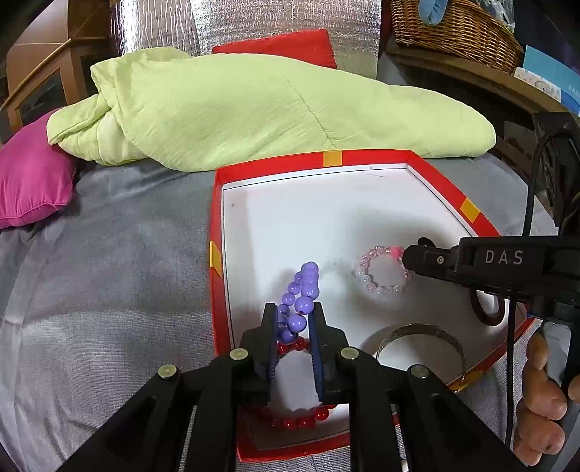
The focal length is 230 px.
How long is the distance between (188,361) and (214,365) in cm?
9.2

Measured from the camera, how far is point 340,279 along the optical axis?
17.3cm

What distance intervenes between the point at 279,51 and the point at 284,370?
856mm

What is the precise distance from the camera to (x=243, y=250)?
0.199 meters

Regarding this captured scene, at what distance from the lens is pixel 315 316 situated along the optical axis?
0.108 meters

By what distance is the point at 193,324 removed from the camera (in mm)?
156

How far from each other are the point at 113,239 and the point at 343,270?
0.268 meters

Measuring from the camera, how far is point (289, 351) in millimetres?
135

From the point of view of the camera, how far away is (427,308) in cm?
14.8

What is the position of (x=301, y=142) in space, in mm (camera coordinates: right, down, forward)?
(16, -130, 303)

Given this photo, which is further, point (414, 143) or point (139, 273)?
point (414, 143)

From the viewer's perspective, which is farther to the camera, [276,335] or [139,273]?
[139,273]

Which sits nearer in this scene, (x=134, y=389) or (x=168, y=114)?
(x=134, y=389)

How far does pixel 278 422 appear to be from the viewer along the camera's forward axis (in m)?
0.101

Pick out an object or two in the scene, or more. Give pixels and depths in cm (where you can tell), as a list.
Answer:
- green quilt (253, 108): 27.0 cm
- wicker basket (453, 25)
- white floor (291, 225): 21.6 cm
- purple bead bracelet (304, 293)
- magenta pillow (23, 179)
- silver bangle (422, 338)

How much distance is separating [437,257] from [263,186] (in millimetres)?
198

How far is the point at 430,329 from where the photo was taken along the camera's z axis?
5.25 inches

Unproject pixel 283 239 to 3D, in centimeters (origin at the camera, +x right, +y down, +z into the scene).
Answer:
(-0.5, 0.3, 20.6)
